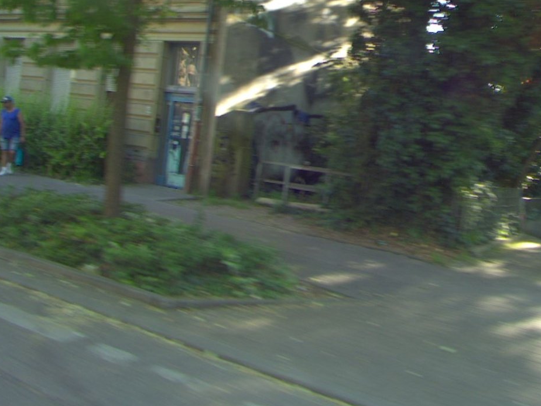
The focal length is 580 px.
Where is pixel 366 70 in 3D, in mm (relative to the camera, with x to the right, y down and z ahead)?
(1852, -2456, 10846)

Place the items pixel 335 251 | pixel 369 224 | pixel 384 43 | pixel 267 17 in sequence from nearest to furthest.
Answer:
pixel 267 17, pixel 335 251, pixel 384 43, pixel 369 224

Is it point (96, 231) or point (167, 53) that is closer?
point (96, 231)

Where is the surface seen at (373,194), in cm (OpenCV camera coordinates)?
(199, -16, 1101)

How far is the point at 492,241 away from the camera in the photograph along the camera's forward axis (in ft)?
39.0

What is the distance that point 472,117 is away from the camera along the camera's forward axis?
988 cm

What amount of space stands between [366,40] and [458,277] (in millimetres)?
4870

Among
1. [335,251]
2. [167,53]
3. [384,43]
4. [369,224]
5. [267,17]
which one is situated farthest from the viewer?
[167,53]

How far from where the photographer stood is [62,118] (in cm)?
1553

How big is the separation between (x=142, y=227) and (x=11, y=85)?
14000 millimetres

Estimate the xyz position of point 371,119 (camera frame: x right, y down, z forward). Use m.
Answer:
(1.96, -1.55, 10.94)

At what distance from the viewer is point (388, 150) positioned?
10.0m

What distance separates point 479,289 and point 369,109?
4417mm

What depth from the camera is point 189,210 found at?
39.9 ft

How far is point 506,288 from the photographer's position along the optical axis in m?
7.85

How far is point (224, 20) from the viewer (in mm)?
13712

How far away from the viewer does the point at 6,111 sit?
1430 cm

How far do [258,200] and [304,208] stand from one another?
158cm

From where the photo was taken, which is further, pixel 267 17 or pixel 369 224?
pixel 369 224

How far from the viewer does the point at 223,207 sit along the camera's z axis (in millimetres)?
13250

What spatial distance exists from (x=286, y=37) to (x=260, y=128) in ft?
8.39

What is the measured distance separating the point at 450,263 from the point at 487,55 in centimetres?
339

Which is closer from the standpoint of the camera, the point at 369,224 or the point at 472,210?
the point at 472,210
